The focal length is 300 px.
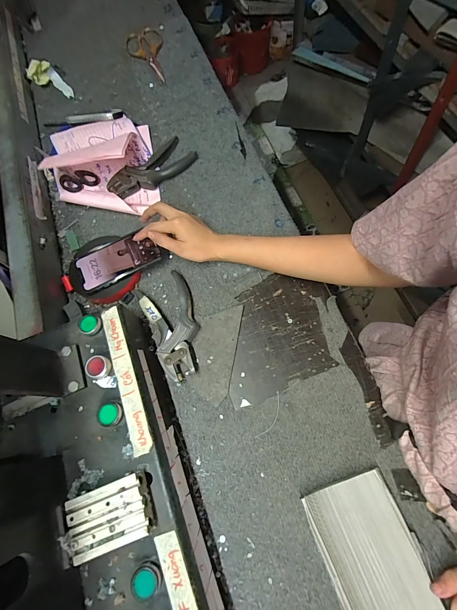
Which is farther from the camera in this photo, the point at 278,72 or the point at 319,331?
the point at 278,72

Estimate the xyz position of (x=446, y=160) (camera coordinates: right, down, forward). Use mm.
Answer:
(156, -104, 213)

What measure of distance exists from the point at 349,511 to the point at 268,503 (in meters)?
0.100

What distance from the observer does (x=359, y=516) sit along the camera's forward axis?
350 millimetres

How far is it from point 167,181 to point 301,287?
32.7 centimetres

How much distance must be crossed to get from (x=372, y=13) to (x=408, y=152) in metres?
0.391

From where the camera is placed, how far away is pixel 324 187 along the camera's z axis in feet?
5.481

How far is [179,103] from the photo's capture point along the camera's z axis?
2.068 feet

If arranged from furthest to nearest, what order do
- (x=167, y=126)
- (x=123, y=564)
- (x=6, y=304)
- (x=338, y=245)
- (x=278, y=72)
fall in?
(x=278, y=72), (x=167, y=126), (x=6, y=304), (x=338, y=245), (x=123, y=564)

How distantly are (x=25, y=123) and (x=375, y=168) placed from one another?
41.47 inches

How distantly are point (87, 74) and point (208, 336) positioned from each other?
0.669m

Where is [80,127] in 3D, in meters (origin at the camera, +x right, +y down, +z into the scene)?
(-0.300, -0.359, 0.600)

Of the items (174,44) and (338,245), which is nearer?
(338,245)

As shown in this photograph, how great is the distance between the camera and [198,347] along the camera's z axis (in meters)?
0.462

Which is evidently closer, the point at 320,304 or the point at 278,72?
the point at 320,304

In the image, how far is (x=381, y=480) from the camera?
0.361m

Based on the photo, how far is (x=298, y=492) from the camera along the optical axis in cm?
38.3

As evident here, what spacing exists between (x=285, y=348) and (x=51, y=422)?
0.330 metres

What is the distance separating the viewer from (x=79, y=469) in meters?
0.345

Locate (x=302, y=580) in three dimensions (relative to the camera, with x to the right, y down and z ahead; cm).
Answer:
(8.8, 32.9, 35.4)

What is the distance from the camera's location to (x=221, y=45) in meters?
1.657

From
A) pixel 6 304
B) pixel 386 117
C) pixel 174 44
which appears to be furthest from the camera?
pixel 386 117

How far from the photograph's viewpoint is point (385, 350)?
0.438 meters
